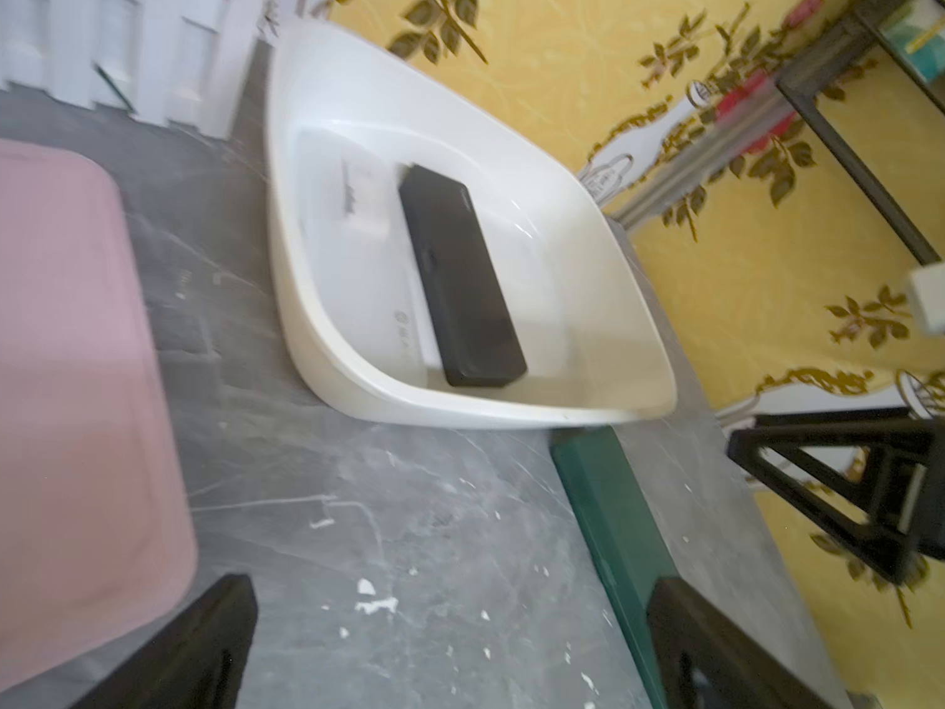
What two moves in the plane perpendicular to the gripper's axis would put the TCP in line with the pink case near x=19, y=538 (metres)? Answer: 0.138 to the left, 0.021 down
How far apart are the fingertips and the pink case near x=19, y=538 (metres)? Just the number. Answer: 0.144
